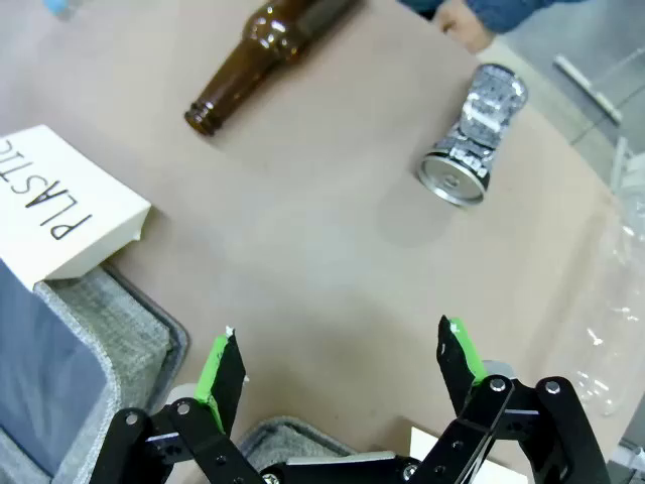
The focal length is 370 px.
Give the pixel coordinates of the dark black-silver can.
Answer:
(474, 136)

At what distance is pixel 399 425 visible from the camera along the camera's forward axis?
0.735ft

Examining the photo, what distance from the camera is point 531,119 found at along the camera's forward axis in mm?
257

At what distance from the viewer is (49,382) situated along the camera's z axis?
0.224 meters

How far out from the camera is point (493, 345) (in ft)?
0.758

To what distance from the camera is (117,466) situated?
0.073 meters

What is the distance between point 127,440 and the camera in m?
0.082
